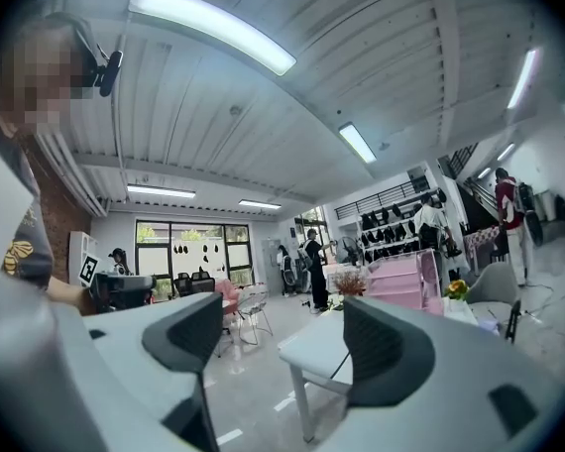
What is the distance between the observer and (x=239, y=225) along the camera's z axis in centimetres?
523.1

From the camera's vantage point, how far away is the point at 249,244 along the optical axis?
5308mm

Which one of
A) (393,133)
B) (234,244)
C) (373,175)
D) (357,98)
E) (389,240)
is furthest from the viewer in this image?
(234,244)

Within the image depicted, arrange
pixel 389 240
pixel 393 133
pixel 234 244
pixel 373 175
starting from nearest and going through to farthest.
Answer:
pixel 393 133 < pixel 389 240 < pixel 373 175 < pixel 234 244

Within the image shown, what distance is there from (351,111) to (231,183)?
2.384 meters

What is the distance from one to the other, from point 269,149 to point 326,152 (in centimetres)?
104.0

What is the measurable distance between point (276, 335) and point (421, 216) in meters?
2.845

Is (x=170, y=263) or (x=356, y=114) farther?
(x=170, y=263)

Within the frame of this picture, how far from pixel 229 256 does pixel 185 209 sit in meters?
1.978

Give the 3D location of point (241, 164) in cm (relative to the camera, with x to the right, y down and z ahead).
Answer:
(-71.9, -108.3, 246.2)

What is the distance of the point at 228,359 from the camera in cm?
149.0

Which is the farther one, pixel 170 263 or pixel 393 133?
pixel 170 263

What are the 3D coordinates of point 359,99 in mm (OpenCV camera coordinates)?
(969, -1592, 1431)

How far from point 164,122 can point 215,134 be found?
0.672 metres

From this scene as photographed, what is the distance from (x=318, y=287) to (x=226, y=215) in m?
3.441

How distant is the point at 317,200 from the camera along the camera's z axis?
15.328 ft

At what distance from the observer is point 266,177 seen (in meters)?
3.054

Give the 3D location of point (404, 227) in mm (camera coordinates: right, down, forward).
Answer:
(2536, 36, 2607)

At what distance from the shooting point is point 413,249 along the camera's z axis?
2.384m

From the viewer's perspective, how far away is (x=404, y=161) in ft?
9.232

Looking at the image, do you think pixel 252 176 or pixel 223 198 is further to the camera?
pixel 223 198

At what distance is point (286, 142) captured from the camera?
2119mm

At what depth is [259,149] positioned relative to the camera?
7.151ft
